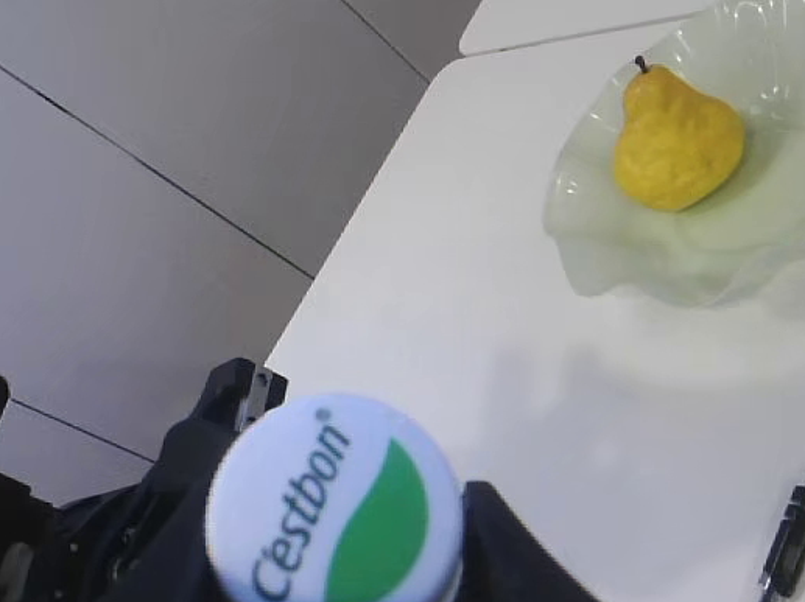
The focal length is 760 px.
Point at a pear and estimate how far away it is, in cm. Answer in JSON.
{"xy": [678, 145], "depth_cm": 45.6}
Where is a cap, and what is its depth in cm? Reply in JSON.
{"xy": [340, 520], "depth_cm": 9.3}
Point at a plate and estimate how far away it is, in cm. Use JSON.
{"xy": [622, 255], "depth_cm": 48.0}
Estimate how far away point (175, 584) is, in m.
0.085
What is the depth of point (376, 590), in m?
0.090
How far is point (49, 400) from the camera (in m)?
1.244
